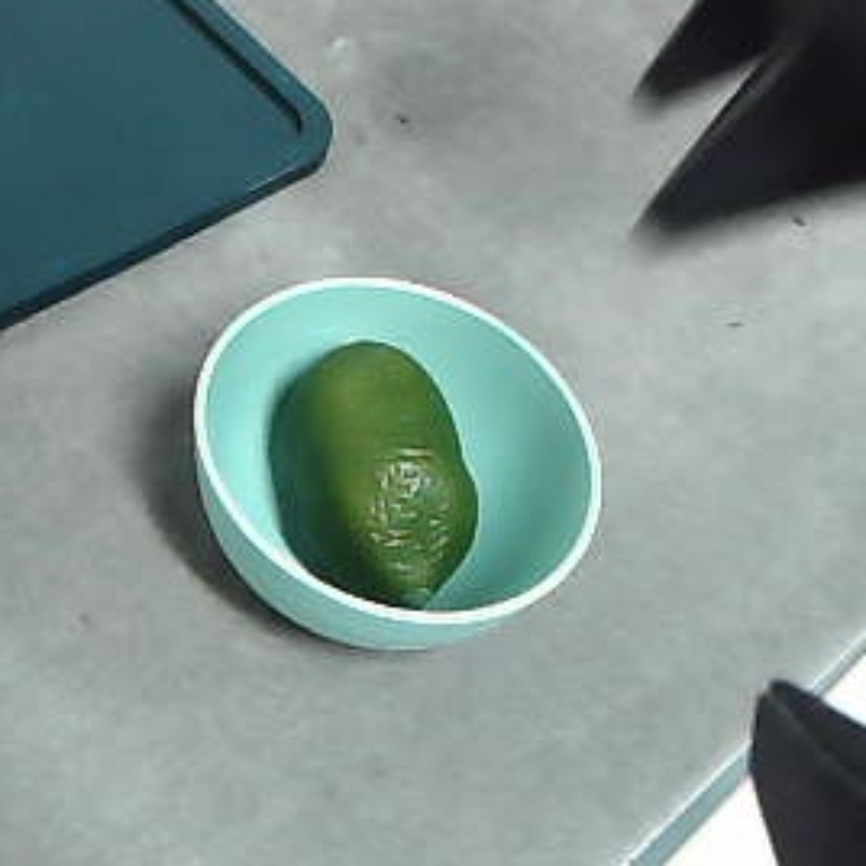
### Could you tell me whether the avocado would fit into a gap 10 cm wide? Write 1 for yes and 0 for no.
1

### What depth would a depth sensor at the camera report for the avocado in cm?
43 cm.

